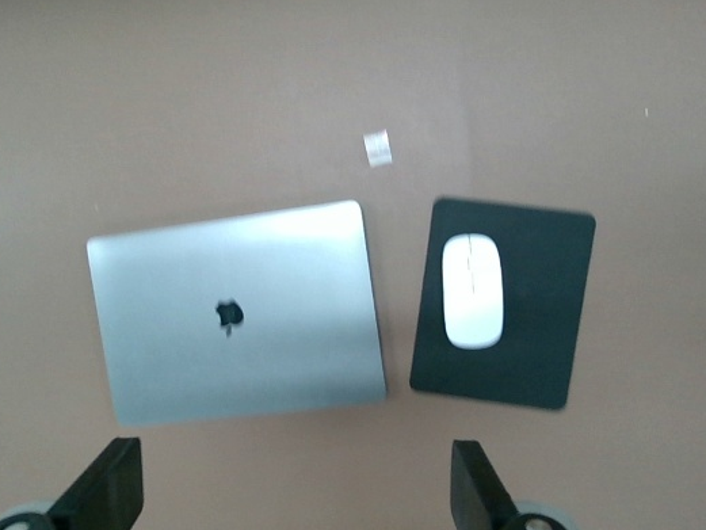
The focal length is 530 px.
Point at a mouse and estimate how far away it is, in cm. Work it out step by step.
Location: (469, 258)
Opposite edges: (470, 233), (475, 348)
Apparent span = sqrt((475 - 470)^2 + (348 - 233)^2) = 115 px
True span: about 11.8 cm
Depth = focal length * true span / apparent span = 530 * 11.8 / 115 = 54.4 cm
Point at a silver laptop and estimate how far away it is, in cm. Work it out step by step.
Location: (243, 315)
Opposite edges: (102, 337), (373, 299)
Apparent span = sqrt((373 - 102)^2 + (337 - 299)^2) = 274 px
True span: about 30.0 cm
Depth = focal length * true span / apparent span = 530 * 30.0 / 274 = 58.0 cm
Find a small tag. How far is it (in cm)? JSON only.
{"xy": [376, 143], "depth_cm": 53.7}
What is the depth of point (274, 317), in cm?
55.1
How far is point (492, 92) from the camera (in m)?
0.522
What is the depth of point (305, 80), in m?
0.540
